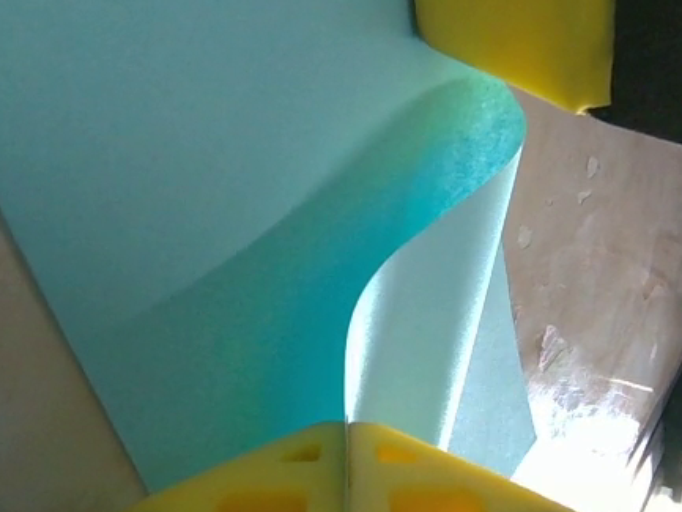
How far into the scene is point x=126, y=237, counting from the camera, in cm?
7.9

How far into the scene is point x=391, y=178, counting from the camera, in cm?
11.6

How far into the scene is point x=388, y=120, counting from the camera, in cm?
11.3

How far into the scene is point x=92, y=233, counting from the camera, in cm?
7.5

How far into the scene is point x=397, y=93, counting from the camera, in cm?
11.4

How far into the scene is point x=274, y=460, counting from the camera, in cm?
7.9

